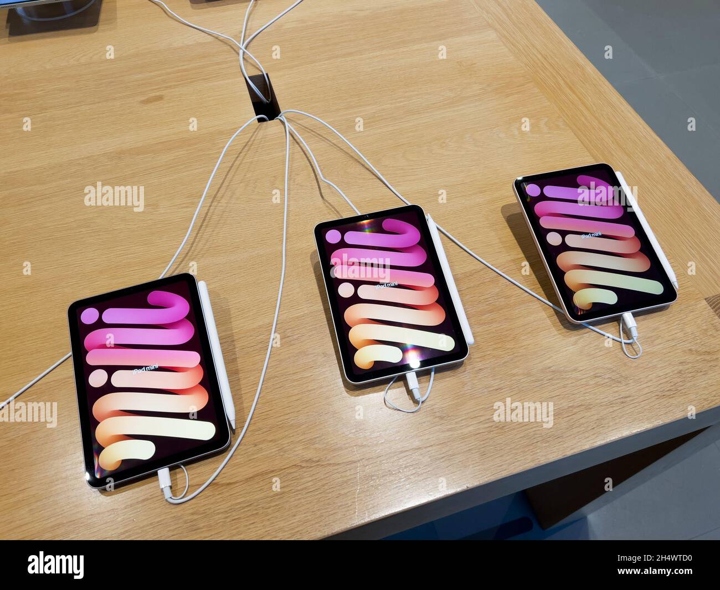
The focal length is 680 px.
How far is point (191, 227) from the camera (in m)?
0.788
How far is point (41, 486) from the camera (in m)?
0.647
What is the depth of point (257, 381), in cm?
70.0
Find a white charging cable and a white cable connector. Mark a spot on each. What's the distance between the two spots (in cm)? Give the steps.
White charging cable: pixel (166, 472), depth ≈ 64.3 cm
White cable connector: pixel (633, 333), depth ≈ 72.1 cm
Offset in the image plane ≈ 49.0 cm
Depth offset = 72.1 − 64.3 = 7.8 cm
Total distance = √(offset in the image plane² + depth offset²) = √(49.0² + 7.8²) = 49.6 cm
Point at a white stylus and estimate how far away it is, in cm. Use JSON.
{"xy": [216, 353], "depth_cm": 68.9}
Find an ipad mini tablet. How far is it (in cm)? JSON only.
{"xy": [144, 380], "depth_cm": 66.9}
